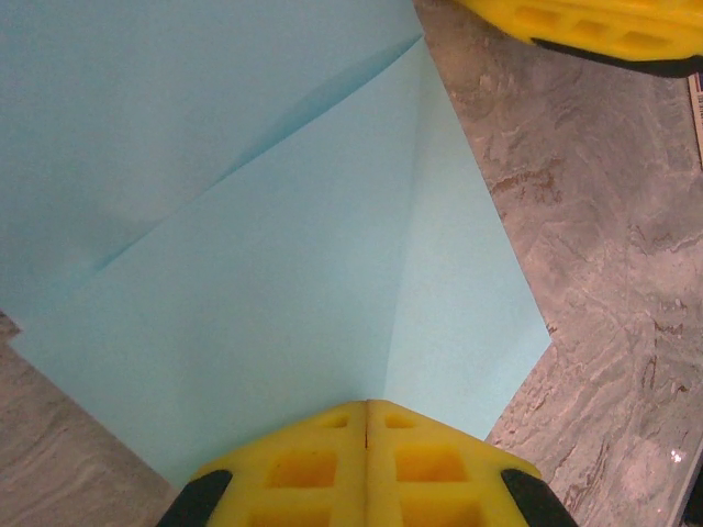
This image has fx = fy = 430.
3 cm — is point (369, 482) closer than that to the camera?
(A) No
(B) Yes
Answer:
(A)
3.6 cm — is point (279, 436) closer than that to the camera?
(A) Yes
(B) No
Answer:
(B)
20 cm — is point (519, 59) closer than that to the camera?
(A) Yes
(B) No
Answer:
(A)
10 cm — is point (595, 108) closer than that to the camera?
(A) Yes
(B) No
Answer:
(B)
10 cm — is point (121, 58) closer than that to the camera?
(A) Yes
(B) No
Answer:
(A)
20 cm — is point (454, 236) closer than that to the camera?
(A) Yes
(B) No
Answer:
(A)
